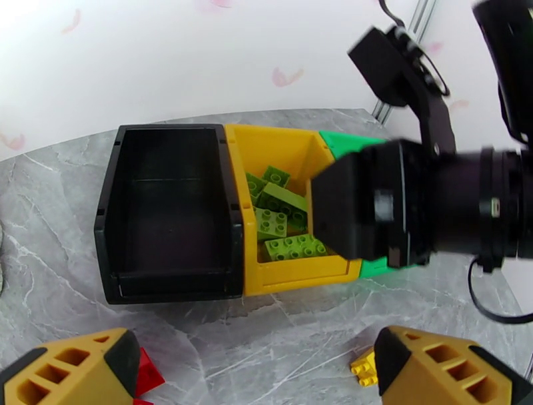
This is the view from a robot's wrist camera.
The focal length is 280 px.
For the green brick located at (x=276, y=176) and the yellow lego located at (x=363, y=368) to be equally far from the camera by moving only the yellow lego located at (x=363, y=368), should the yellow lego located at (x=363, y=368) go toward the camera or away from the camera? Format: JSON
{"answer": "away from the camera"}
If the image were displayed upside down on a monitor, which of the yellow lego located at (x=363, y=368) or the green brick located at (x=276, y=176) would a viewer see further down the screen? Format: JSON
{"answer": "the green brick"}
